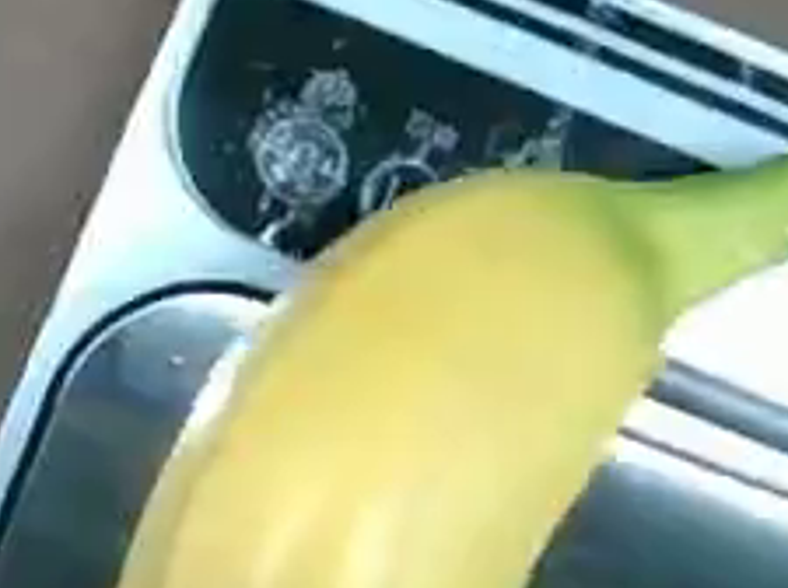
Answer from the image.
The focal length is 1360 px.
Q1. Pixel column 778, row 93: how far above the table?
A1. Relative to the table, the height of pixel column 778, row 93 is 1 inch.

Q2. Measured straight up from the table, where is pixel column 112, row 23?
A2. Pixel column 112, row 23 is 0 inches above the table.

